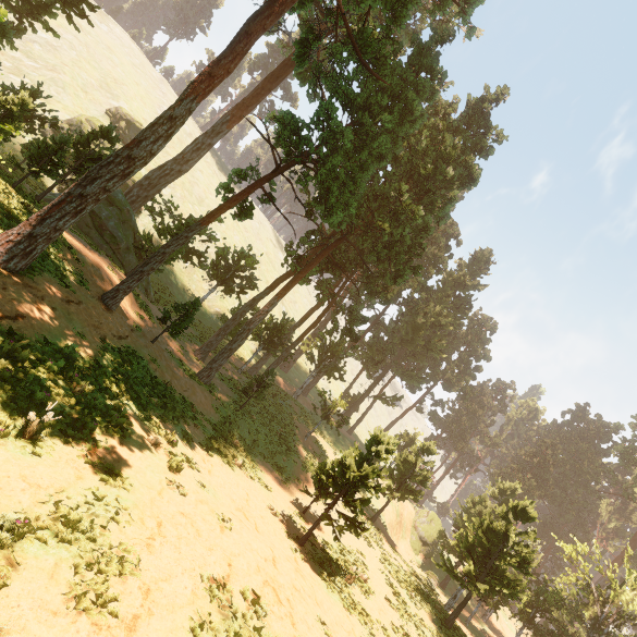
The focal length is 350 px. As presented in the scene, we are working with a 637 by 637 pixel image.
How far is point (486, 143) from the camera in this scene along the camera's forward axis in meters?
25.7

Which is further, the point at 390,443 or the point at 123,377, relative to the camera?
the point at 390,443

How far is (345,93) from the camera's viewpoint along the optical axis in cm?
1940

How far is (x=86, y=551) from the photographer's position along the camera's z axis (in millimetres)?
6174

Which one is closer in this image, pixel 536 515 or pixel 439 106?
pixel 536 515

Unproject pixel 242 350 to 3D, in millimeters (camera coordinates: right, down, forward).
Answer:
(-8886, 3747, 40820)

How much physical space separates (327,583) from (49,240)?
16.4m

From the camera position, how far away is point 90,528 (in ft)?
22.0

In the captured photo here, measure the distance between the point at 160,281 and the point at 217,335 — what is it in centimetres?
1305

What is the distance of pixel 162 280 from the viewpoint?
36.9 metres

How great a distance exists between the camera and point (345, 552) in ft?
60.8

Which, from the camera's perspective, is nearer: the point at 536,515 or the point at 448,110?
the point at 536,515

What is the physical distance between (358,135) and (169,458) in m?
18.5

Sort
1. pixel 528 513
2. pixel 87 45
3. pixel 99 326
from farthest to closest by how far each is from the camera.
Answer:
pixel 87 45 > pixel 528 513 > pixel 99 326

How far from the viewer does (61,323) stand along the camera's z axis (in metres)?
12.6

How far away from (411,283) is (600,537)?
68.9m

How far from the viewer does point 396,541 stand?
123 feet

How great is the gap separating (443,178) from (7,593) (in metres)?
26.6

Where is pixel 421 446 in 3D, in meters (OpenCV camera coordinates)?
(9.55, 11.89, 31.75)

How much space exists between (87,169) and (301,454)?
79.4 ft

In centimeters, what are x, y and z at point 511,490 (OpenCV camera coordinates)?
(2155, 1927, 3821)

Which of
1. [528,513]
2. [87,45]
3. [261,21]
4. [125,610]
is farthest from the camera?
[87,45]

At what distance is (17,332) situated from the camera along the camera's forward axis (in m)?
10.2
